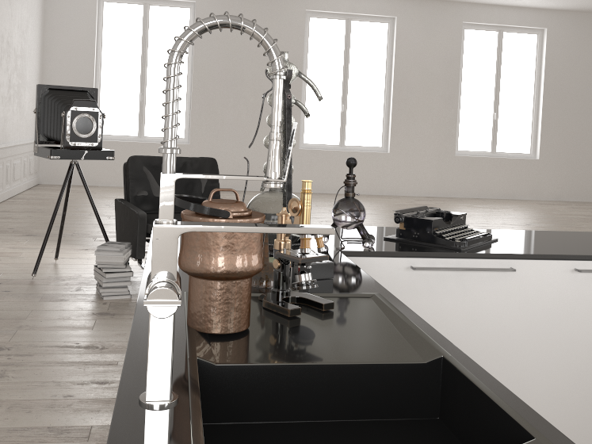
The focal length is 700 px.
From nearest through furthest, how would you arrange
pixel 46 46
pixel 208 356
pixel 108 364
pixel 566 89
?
pixel 208 356
pixel 108 364
pixel 46 46
pixel 566 89

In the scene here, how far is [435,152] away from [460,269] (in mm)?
11551

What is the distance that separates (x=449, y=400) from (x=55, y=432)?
215cm

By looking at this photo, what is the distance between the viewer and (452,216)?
9.17 ft

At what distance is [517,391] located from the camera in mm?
2561

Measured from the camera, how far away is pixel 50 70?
40.1 ft

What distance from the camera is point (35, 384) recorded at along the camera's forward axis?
11.3ft

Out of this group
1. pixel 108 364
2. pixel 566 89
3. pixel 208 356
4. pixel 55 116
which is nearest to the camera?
pixel 208 356

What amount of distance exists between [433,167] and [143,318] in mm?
12652

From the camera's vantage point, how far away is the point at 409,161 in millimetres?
13600

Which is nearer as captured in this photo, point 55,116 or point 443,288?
point 443,288

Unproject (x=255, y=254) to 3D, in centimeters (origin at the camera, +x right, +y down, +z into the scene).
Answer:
(-8, 6, 140)

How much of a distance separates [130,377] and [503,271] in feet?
5.46

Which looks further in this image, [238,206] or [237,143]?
[237,143]

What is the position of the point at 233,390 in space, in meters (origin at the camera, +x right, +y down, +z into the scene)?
(-0.11, 0.29, 1.27)

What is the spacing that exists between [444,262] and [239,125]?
10.8 m

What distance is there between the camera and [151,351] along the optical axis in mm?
1042

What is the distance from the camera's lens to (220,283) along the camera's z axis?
1.38 meters

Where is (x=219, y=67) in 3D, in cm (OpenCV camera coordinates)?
(-142, -284, 1272)

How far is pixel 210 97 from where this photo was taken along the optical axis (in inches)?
503

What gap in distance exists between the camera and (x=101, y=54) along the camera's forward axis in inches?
491

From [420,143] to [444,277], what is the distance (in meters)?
11.4

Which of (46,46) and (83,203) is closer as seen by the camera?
(83,203)
